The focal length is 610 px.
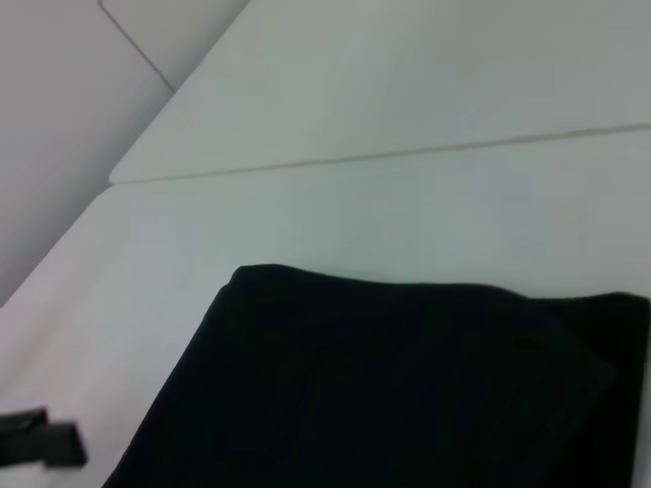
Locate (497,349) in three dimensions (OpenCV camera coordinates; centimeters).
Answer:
(7.7, 4.8, 28.6)

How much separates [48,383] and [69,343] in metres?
0.039

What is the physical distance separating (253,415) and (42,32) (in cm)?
60.2

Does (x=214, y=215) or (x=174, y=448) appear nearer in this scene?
(x=174, y=448)

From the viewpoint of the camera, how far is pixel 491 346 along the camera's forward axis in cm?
28.8

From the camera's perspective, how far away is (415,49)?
537 millimetres

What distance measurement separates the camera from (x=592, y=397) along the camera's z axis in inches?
9.67

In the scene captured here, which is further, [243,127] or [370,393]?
[243,127]

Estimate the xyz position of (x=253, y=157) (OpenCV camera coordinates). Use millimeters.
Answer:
(-73, -83, 574)

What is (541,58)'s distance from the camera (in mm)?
425

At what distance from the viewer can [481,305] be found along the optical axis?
1.004 ft

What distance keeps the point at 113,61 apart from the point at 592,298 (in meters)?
0.706

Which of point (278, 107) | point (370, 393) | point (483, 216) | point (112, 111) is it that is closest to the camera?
point (370, 393)

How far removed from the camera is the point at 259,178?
0.539 m

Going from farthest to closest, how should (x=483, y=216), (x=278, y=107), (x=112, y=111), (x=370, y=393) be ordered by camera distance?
(x=112, y=111)
(x=278, y=107)
(x=483, y=216)
(x=370, y=393)

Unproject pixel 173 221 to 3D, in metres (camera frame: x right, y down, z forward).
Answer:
(-0.149, -0.023, 0.579)

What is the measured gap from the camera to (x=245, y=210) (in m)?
0.514

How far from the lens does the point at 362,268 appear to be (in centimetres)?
38.2

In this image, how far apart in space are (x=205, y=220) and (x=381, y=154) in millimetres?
178

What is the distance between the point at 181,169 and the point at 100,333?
21.1cm

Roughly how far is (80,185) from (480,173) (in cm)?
57.7

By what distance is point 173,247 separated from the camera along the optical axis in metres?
0.542

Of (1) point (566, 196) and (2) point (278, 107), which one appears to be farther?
(2) point (278, 107)
